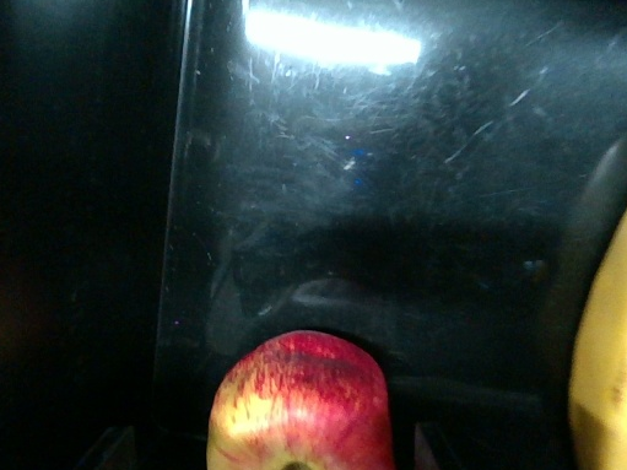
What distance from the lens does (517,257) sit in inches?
7.37

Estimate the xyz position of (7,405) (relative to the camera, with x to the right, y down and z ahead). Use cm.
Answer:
(-8.3, 4.6, 12.5)

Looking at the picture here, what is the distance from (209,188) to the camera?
19.3 cm

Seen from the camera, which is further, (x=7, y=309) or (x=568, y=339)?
(x=568, y=339)

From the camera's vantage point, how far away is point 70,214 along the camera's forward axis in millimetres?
135

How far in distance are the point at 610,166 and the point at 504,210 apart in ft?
0.132

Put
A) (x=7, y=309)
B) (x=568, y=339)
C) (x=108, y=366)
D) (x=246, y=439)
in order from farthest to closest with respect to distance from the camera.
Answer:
(x=568, y=339), (x=108, y=366), (x=246, y=439), (x=7, y=309)

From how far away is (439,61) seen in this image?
0.574 ft

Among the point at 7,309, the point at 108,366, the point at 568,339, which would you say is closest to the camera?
the point at 7,309

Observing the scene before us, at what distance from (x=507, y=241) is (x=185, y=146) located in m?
0.132

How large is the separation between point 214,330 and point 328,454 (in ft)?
0.271

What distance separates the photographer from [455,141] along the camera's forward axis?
180 millimetres

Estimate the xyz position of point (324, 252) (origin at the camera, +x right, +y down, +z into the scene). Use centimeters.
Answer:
(0.4, 0.7, 19.4)

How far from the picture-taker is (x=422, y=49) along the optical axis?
0.175 metres

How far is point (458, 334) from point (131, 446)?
13.0cm

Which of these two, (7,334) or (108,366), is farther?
(108,366)

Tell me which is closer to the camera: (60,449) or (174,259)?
(60,449)

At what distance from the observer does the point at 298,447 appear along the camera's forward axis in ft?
0.470

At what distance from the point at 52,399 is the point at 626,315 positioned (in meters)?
0.186

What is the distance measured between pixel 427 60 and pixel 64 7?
118 mm

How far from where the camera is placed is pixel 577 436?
0.181 metres

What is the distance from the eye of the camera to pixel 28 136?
0.115 metres

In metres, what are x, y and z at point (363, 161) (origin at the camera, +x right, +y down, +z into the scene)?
(0.019, -0.028, 0.185)
